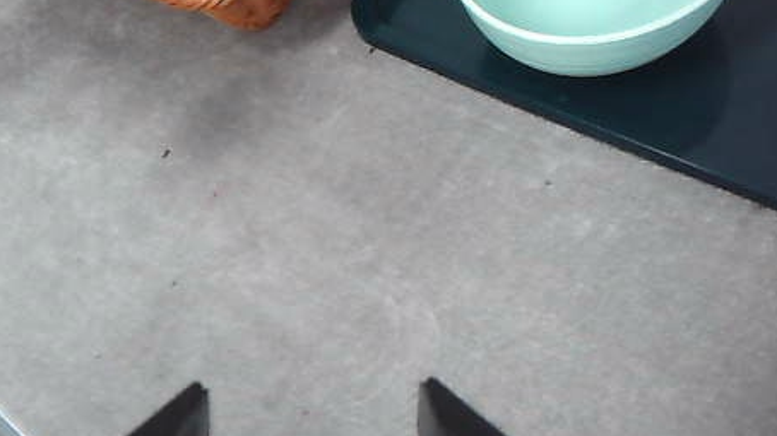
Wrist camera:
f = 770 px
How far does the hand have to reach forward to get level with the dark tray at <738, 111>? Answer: Something like 20.7 centimeters.
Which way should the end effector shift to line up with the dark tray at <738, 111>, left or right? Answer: Going by the photo, right.
